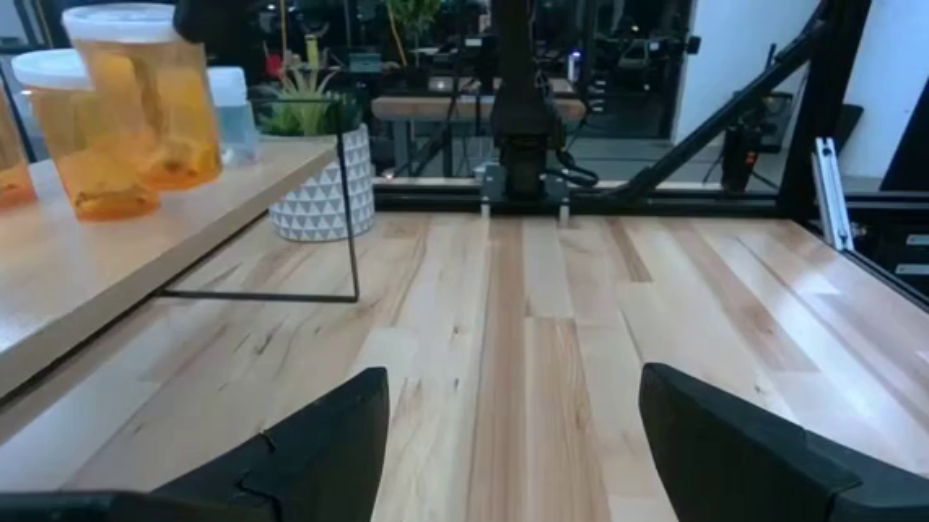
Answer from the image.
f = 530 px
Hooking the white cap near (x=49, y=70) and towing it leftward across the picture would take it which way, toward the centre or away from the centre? away from the centre
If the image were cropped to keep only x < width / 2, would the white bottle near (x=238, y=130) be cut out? no
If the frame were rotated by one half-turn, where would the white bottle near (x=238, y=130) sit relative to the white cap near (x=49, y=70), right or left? left
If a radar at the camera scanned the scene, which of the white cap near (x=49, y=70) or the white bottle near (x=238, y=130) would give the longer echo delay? the white bottle
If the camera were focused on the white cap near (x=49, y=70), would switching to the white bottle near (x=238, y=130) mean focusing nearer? no
